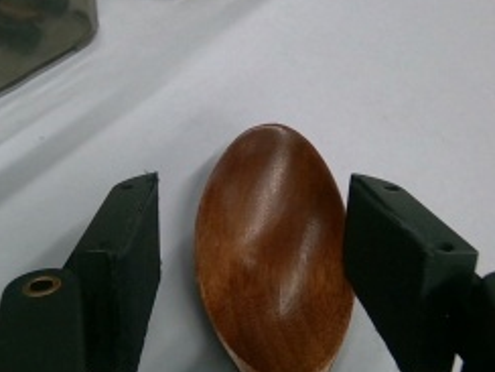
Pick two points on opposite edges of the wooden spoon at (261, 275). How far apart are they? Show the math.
Actual span: about 3.1 cm
Edge pixels: (200, 282), (341, 268)
Span in the image = sqrt((341 - 200)^2 + (282 - 268)^2) = 142 px
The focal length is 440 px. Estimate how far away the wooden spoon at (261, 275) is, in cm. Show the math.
Distance = focal length * actual span / span in the image = 440 * 3.1 / 142 = 9.6 cm
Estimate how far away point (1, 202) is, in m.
0.12
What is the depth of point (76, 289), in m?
0.07
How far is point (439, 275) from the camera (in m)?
0.07
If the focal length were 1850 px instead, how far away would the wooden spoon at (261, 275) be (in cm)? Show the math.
Distance = focal length * actual span / span in the image = 1850 * 3.1 / 142 = 40.4 cm
